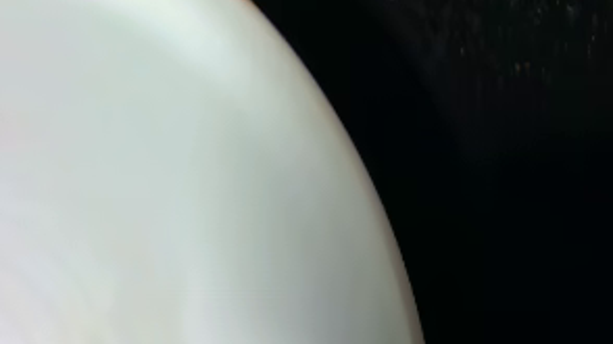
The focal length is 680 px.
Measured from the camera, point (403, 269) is 0.104 meters away.
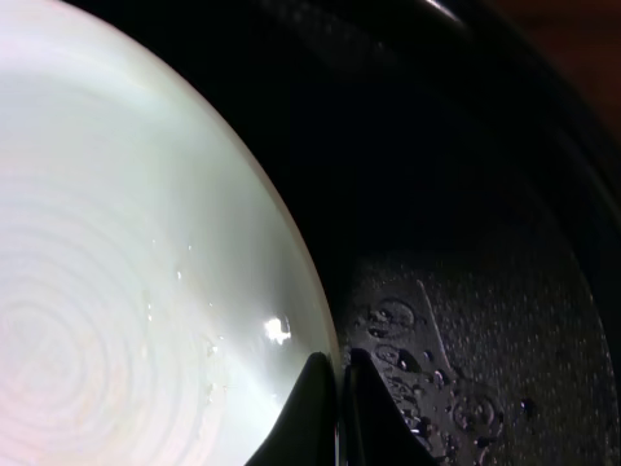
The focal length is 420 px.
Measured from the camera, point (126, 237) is 0.121 meters away.
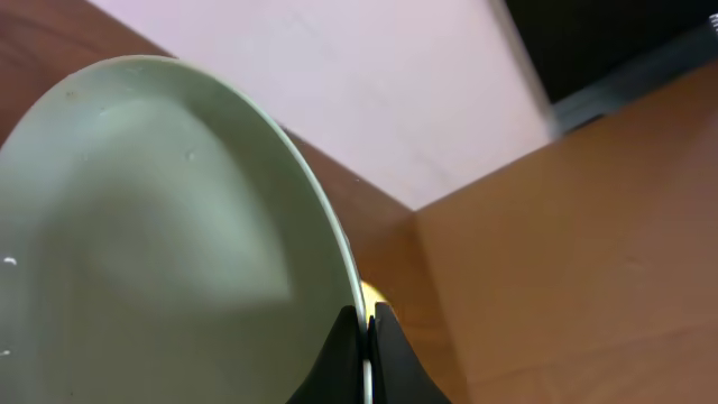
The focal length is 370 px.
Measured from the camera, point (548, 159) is 0.794 meters away.
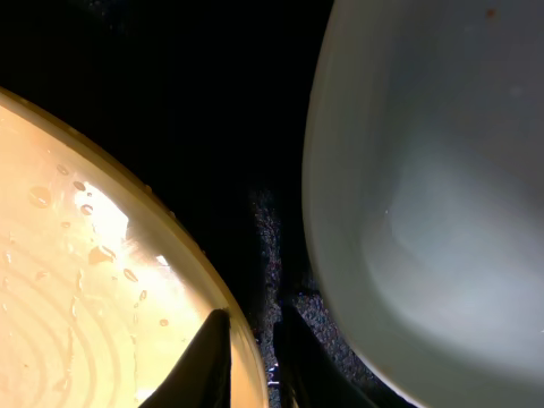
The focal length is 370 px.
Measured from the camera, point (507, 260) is 0.098 meters away.
